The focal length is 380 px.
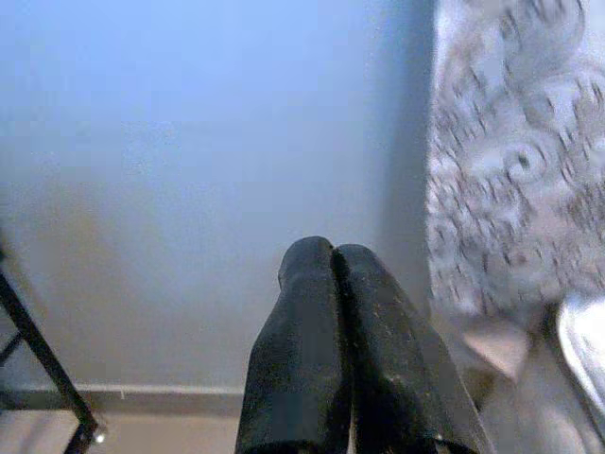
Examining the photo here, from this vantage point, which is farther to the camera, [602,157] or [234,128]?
[234,128]

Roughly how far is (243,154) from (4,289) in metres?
0.438

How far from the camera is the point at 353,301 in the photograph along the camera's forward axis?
0.236 ft

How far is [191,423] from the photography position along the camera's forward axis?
83.6cm

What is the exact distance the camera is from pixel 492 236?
0.324 m

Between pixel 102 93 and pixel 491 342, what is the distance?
53.8cm

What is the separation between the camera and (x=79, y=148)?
0.524m

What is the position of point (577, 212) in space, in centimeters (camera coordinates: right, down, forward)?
(21.6, -0.8, 30.1)

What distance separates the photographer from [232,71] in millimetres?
458

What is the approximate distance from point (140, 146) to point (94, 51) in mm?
122

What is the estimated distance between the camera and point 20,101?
19.47 inches

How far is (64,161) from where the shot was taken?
1.756 feet

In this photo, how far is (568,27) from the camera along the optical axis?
11.08 inches

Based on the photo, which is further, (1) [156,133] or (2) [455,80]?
(1) [156,133]

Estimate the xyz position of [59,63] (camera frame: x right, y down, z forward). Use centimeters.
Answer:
(-29.8, -19.4, 46.6)

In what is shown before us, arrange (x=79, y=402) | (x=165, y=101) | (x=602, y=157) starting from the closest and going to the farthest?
1. (x=602, y=157)
2. (x=165, y=101)
3. (x=79, y=402)

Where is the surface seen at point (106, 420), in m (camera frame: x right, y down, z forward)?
(-0.436, 0.439, 0.847)

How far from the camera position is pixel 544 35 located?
28.7 cm

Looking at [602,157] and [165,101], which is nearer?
[602,157]

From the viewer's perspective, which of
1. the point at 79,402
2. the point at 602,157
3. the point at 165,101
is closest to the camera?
the point at 602,157

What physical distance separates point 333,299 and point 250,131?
45.0 centimetres

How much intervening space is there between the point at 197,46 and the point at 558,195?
0.401 m

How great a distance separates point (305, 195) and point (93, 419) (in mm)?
687
